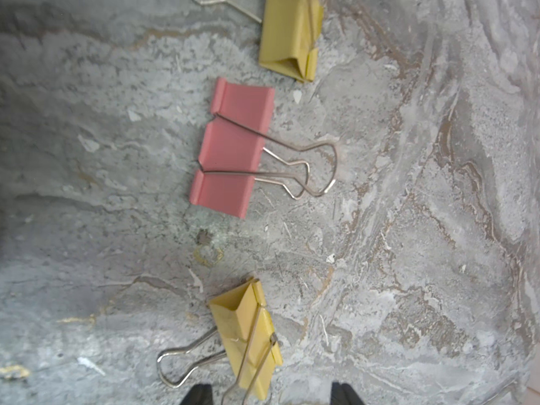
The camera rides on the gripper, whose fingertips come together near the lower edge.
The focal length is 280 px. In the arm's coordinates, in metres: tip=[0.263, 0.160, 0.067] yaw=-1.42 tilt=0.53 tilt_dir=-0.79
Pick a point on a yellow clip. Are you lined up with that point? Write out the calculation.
Yellow clip: pixel (245, 334)
Spot straight below the gripper: (241, 344)
Gap right in the picture ~ 0.002 m
Gap up in the picture ~ 0.005 m
Picture right, in the arm's axes = (cos(yaw), sin(yaw)) = (cos(-1.42), sin(-1.42)) = (0.150, -0.989)
Picture up, in the arm's axes = (-sin(yaw), cos(yaw)) = (0.989, 0.150)
Move = gap right * picture right + gap up * picture up = 0.002 * (0.150, -0.989) + 0.005 * (0.989, 0.150) = (0.005, -0.001) m
Target = tip + move = (0.263, 0.160) + (0.005, -0.001) = (0.268, 0.159) m
Length of the move = sqrt(0.005**2 + (-0.001)**2) = 0.005 m
Lined up (within 0.02 m)? 0.005 < 0.02, so yes
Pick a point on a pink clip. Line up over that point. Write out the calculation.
Pink clip: pixel (233, 151)
Spot straight below the gripper: (241, 344)
Gap right in the picture ~ -0.001 m
Gap up in the picture ~ 0.080 m
Picture right, in the arm's axes = (cos(yaw), sin(yaw)) = (cos(-1.42), sin(-1.42)) = (0.150, -0.989)
Picture up, in the arm's axes = (-sin(yaw), cos(yaw)) = (0.989, 0.150)
Move = gap right * picture right + gap up * picture up = -0.001 * (0.150, -0.989) + 0.080 * (0.989, 0.150) = (0.079, 0.013) m
Target = tip + move = (0.263, 0.160) + (0.079, 0.013) = (0.342, 0.173) m
Length of the move = sqrt(0.079**2 + 0.013**2) = 0.080 m
Already lined up (within 0.02 m)? 0.080 >= 0.02, so no
